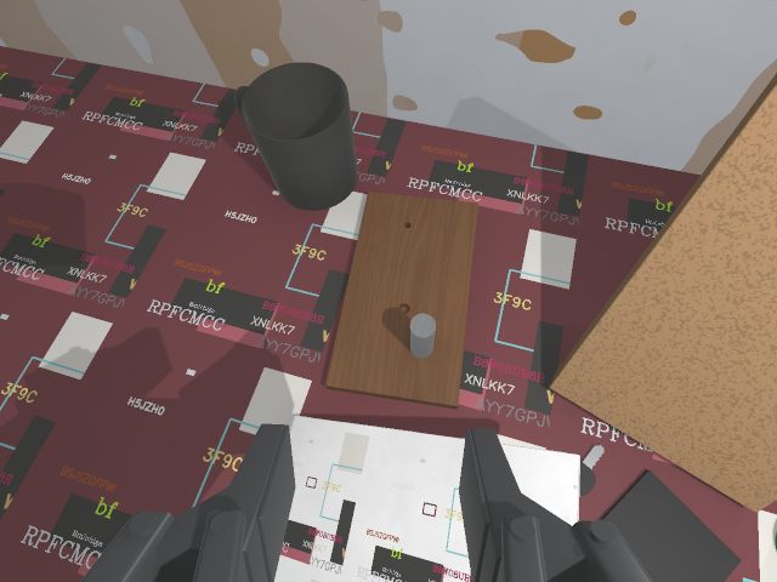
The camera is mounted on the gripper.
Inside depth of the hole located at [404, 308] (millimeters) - 5 mm
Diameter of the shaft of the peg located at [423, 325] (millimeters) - 17 mm
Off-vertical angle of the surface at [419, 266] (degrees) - 90°
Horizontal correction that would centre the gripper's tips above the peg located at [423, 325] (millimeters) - 96 mm
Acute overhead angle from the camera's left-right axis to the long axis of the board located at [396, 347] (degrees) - 81°
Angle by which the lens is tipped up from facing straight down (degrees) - 25°
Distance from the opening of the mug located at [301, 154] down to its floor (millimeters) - 83 mm
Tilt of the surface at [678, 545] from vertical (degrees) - 90°
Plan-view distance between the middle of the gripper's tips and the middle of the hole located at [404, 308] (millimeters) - 127 mm
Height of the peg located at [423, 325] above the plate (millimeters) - 48 mm
